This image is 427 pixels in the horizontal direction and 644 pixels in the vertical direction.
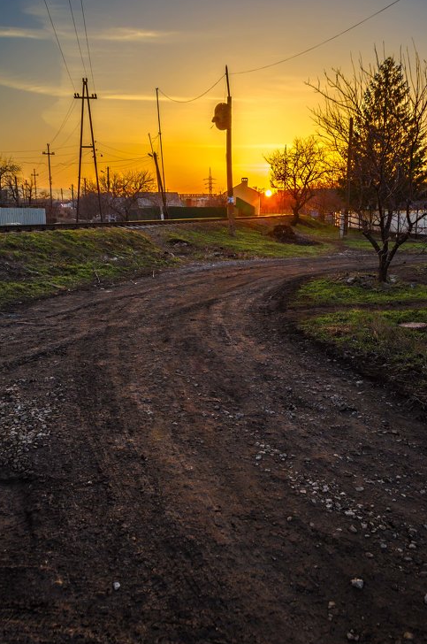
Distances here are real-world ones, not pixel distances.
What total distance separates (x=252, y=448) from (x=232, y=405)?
0.99 m

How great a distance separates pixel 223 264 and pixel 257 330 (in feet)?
34.6

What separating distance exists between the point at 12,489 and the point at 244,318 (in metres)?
6.59

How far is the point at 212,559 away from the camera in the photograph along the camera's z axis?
9.76 feet

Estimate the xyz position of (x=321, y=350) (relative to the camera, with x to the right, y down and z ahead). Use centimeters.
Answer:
(184, 49, 724)

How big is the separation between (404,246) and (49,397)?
2537cm

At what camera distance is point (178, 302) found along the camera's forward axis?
11076 mm

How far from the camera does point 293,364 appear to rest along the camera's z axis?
6649mm

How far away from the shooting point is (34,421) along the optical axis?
483 cm

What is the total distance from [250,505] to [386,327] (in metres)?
5.14

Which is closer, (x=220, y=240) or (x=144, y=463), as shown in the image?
(x=144, y=463)

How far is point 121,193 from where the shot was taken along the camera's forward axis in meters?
60.8

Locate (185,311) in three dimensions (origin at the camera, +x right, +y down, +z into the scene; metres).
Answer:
(-0.68, -0.25, 10.17)

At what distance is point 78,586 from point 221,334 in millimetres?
5819

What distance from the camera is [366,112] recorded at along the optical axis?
1103cm

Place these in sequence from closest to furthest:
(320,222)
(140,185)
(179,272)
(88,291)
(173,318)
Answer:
(173,318), (88,291), (179,272), (320,222), (140,185)

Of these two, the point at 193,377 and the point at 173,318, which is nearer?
the point at 193,377

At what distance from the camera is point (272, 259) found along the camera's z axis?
21727 mm

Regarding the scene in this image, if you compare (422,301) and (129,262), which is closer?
(422,301)

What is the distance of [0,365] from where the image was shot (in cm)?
656

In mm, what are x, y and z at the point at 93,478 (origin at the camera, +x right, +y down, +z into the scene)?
(-1076, 1394, 3846)

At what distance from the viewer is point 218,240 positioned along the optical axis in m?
25.3

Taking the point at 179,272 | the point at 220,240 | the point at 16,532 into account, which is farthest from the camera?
the point at 220,240
